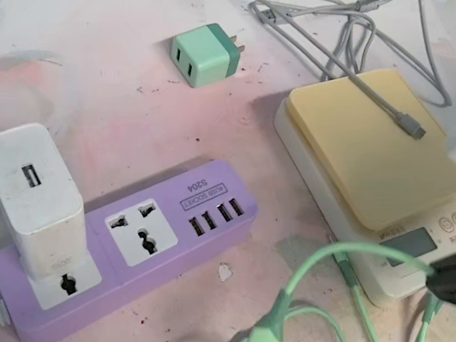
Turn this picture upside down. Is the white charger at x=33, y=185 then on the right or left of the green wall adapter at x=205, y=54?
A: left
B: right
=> B
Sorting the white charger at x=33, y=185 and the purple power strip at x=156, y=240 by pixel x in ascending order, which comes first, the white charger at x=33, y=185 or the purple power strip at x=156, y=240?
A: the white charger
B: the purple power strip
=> A
